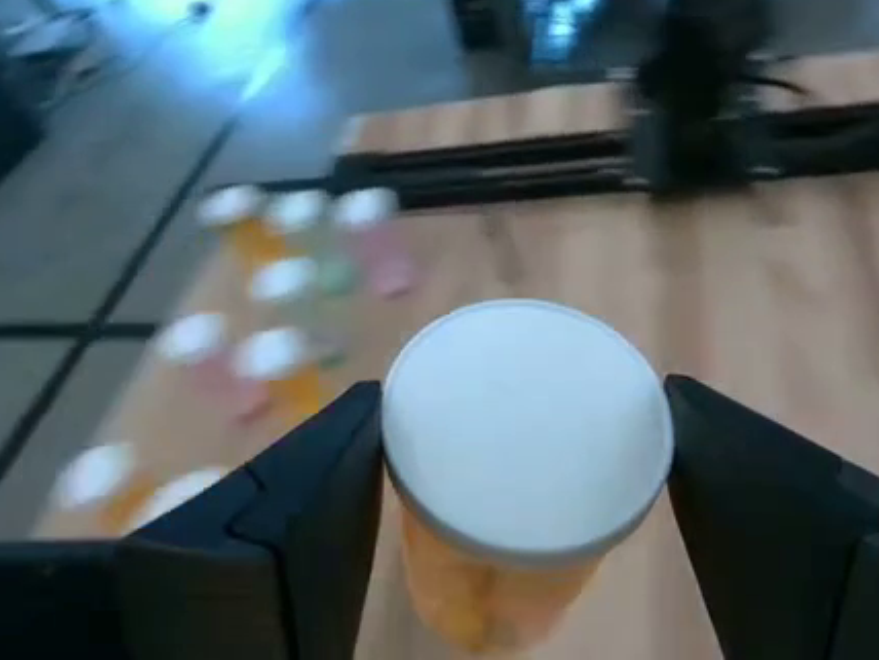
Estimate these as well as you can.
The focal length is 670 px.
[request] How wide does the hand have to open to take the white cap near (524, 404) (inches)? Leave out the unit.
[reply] 1.7
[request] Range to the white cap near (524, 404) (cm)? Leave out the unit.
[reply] 10.0
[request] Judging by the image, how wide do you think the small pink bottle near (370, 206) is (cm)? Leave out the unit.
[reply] 2.8
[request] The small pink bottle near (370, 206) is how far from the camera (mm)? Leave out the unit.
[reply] 351
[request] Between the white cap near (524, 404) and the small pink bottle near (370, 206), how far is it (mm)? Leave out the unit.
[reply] 264
